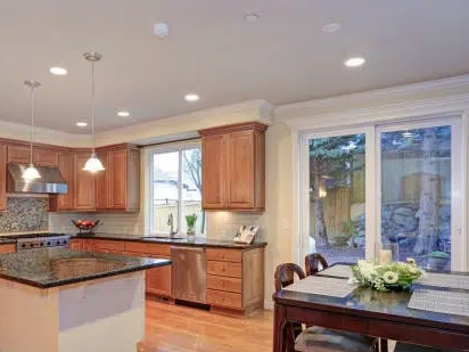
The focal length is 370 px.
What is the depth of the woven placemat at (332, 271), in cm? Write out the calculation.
Endpoints: (317, 272), (352, 275)
True size ≈ 27.6 cm
Size in pixels = √((352 − 317)² + (275 − 272)²) = 35 px
Depth = focal length × true size ÷ size in pixels = 370 × 27.6 ÷ 35 = 291.8 cm
